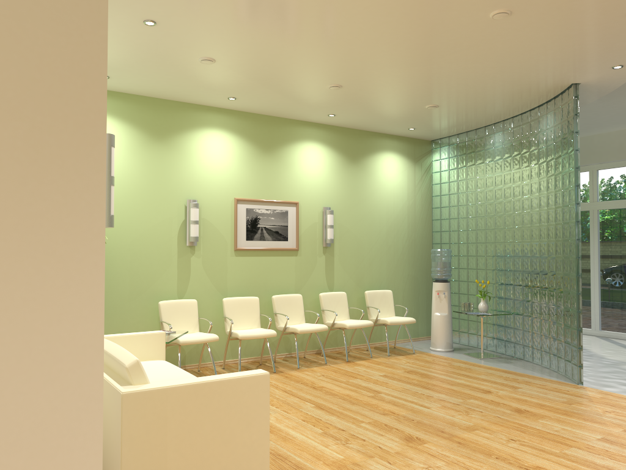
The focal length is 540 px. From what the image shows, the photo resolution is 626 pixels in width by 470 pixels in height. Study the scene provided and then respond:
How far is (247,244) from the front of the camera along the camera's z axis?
7.27 meters

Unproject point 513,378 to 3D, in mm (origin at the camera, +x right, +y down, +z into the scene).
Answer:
(2327, 1661, 6282)

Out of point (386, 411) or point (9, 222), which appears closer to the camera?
point (9, 222)

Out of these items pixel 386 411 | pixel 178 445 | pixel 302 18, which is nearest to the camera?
pixel 178 445

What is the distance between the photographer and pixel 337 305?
7.82 meters

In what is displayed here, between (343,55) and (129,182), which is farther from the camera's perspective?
(129,182)

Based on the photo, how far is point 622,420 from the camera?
15.5ft

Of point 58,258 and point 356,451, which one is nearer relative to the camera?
point 58,258

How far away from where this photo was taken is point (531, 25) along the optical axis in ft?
14.8

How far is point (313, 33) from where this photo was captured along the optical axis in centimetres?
469

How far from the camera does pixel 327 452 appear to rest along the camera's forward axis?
3962mm

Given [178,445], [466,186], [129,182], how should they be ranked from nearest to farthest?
[178,445], [129,182], [466,186]

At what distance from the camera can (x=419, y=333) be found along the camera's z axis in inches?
352

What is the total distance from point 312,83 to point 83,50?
13.1 ft

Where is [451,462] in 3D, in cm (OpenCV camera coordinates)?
(97, 158, 378)

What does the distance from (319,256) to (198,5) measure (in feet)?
14.4

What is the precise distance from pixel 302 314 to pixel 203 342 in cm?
173

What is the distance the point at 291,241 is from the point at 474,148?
3220mm

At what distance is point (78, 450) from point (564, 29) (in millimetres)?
4698

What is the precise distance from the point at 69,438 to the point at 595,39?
5.06 metres

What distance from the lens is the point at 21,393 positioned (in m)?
2.17

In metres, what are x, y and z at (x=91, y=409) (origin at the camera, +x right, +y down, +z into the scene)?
(-0.94, 0.74, 2.31)

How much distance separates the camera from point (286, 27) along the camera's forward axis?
456 centimetres
